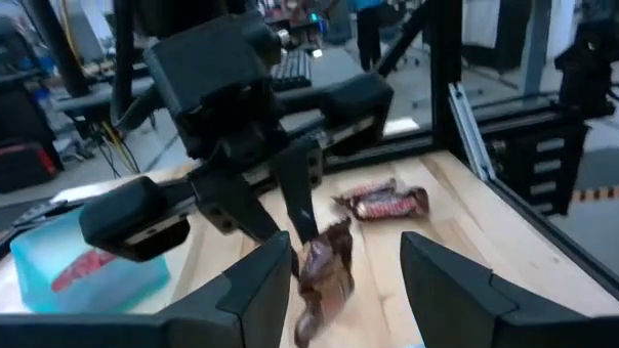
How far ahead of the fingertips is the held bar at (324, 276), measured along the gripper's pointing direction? Estimated 3.2 centimeters.
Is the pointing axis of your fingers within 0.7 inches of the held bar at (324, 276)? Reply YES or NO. NO
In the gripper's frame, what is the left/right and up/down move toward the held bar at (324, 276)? You'd move 0.7 centimeters to the left and 3.5 centimeters down.
